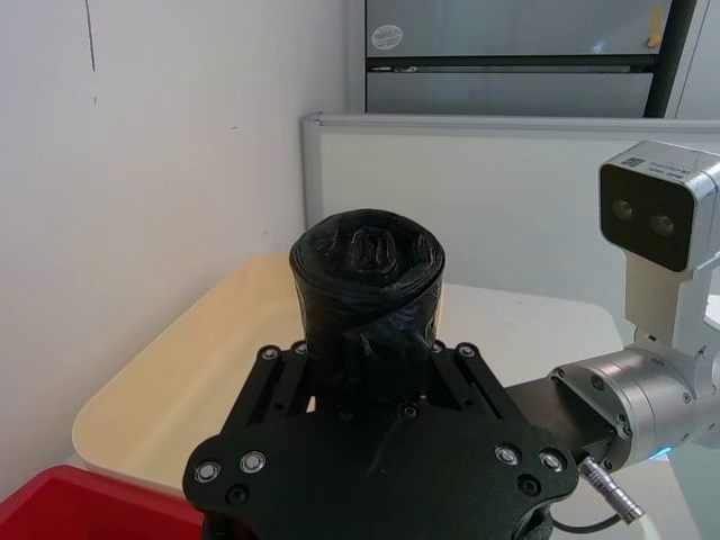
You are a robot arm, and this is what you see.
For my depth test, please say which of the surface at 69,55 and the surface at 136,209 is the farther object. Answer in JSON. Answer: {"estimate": "surface at 136,209"}
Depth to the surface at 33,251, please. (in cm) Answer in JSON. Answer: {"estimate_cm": 33.5}
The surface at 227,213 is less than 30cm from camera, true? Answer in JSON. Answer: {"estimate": false}
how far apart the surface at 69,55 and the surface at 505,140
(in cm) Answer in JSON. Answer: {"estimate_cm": 55.2}
